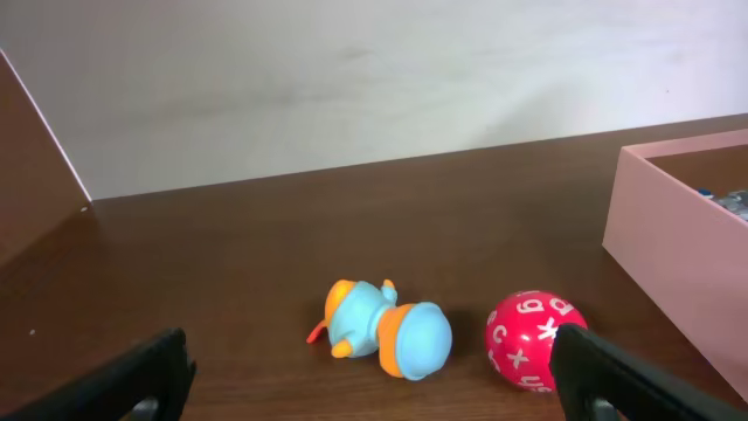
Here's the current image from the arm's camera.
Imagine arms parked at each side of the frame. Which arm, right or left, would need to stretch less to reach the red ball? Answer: right
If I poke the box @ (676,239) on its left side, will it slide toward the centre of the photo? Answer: no
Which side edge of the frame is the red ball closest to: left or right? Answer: right
